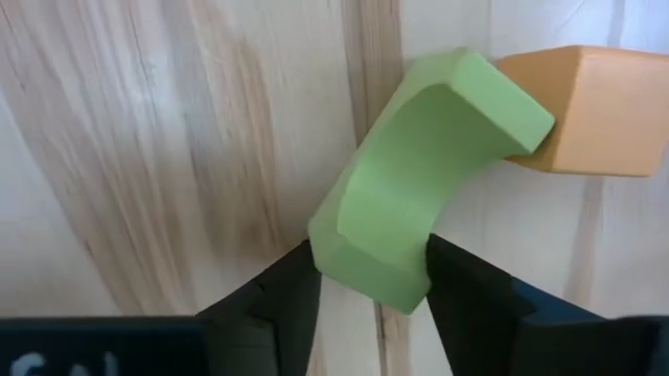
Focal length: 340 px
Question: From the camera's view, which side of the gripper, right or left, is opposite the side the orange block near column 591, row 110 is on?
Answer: left

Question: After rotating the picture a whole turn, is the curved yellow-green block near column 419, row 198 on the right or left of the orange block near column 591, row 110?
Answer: left

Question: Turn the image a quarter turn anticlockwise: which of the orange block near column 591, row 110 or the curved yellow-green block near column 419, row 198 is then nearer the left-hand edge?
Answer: the orange block

